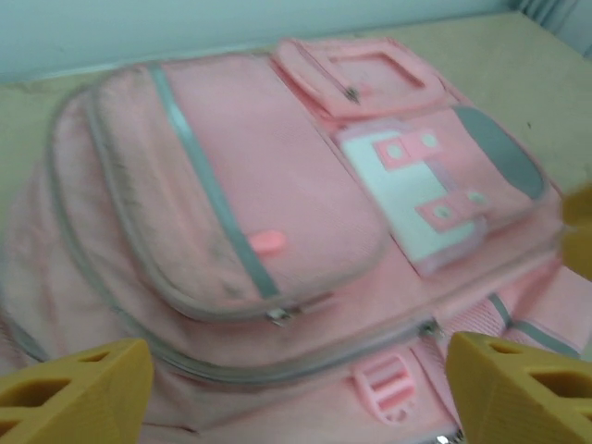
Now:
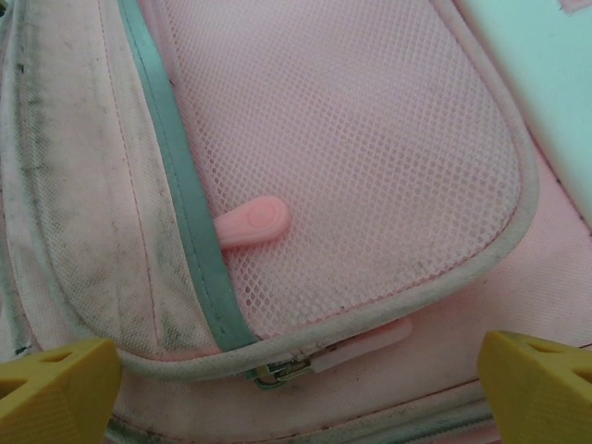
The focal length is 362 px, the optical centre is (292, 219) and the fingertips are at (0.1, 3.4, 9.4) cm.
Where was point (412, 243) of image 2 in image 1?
[343, 252]
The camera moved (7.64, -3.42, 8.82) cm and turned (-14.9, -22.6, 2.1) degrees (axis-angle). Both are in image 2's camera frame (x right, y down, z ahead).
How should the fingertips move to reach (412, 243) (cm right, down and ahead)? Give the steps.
Same point in image 1: (343, 252)
Lens distortion: small
With the camera's turn undone = (343, 252) rotated by (14.9, 22.6, -2.1) degrees = (508, 148)
Parallax in x = 508 - 412 = 96 px
Pixels from centre = 508 - 292 = 216 px
Depth = (focal length * move right - pixels from centre * move ahead) / parallax = (362 * 7.64 - 216 * 8.82) / 96 = (2765.68 - 1905.12) / 96 = 860.56 / 96 = 9.0 cm
Right of the camera = (x - centre x) * depth / focal length = (412 - 292) * 9.0 / 362 = 3.0 cm
Down from the camera = (y - centre y) * depth / focal length = (243 - 219) * 9.0 / 362 = 0.6 cm
Offset = (right, down, depth) - fingertips = (3.0, 0.6, 9.0) - (0.1, 3.4, 9.4) = (2.9, -2.8, -0.4) cm
Between the fingers? no
